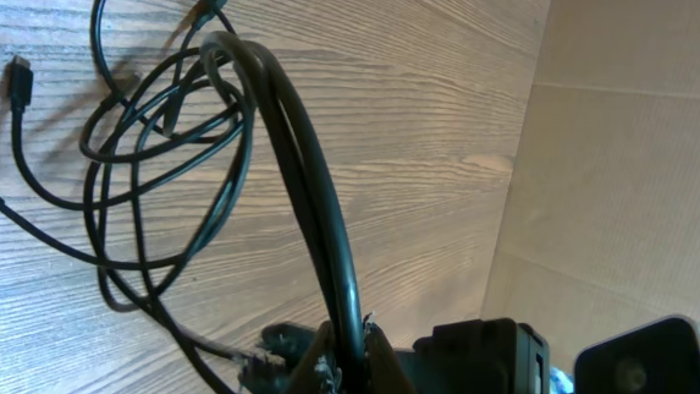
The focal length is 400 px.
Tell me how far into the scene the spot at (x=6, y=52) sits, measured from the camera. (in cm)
~23.8 cm
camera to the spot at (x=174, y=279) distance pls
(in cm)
~35.0 cm
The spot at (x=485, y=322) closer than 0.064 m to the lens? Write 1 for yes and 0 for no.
0
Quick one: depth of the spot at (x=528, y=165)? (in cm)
~88.0 cm
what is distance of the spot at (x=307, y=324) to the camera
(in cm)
~50.4 cm
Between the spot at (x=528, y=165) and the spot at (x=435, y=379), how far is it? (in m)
~0.847 m
